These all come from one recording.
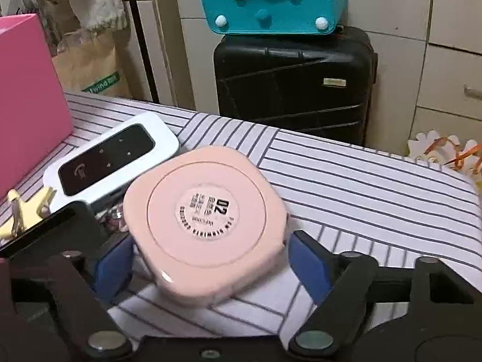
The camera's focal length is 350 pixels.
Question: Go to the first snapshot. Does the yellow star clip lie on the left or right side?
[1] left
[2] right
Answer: 1

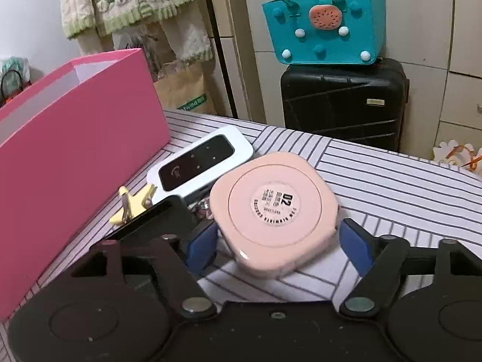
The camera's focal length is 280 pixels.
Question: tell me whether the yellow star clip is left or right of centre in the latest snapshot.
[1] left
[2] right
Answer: 1

